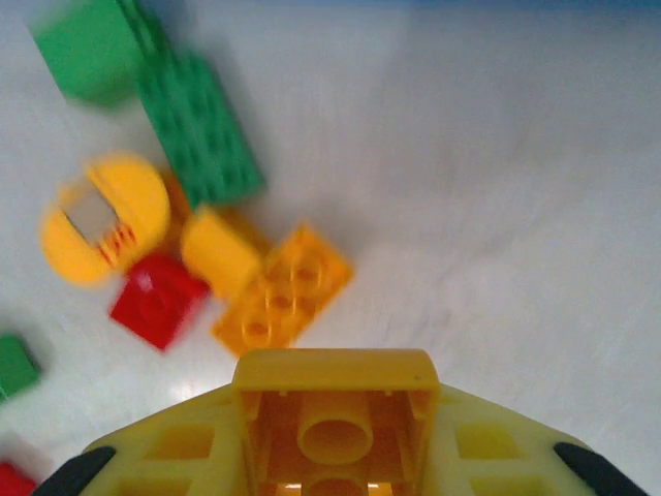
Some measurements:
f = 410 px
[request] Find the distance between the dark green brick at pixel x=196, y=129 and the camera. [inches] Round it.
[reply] The dark green brick at pixel x=196, y=129 sits about 7 in away.
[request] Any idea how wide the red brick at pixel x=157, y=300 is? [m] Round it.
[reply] I'd put it at 0.03 m.
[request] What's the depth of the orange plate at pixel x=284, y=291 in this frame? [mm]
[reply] Estimated at 171 mm.
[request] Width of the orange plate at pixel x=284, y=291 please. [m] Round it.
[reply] Just about 0.03 m.
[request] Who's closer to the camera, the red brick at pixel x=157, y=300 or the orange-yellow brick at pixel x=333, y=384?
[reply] That's the orange-yellow brick.
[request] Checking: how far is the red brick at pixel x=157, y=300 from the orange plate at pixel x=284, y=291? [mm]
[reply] Estimated: 57 mm.
